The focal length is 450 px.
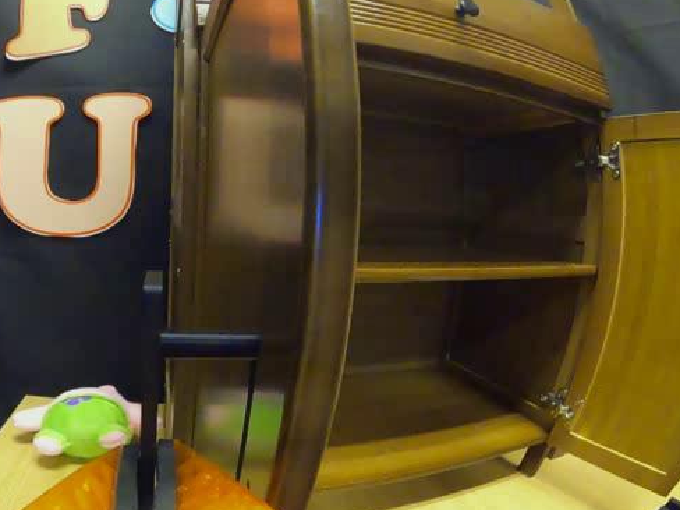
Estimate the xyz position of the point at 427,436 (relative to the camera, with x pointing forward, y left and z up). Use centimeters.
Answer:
(61.4, -15.4, -29.4)

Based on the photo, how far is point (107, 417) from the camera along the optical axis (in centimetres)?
55.9

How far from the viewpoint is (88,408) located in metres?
0.548

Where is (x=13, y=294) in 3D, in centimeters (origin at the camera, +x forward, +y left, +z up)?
(72.3, 65.2, -10.1)

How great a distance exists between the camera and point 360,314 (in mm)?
825

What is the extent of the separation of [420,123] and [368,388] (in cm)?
52.5

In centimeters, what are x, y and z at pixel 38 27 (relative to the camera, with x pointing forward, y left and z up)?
(64.9, 56.4, 55.4)

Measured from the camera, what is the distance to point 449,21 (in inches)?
16.28

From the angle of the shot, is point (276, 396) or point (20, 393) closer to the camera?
point (276, 396)

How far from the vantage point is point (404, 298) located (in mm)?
858

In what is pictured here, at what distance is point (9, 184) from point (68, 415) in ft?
1.748

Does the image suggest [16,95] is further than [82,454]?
Yes

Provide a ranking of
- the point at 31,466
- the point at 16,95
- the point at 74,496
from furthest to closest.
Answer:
the point at 16,95 → the point at 31,466 → the point at 74,496

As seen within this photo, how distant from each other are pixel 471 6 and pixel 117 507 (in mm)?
533

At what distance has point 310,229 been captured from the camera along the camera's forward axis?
4.87 inches

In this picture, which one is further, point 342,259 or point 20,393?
point 20,393

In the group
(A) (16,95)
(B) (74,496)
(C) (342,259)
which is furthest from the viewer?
(A) (16,95)

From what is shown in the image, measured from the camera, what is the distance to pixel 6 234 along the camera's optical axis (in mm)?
696

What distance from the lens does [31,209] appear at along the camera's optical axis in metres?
0.707

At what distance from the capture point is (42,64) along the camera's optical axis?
0.669m

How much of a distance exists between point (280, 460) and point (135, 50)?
2.965ft

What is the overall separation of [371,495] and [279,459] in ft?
1.821

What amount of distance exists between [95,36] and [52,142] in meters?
0.275
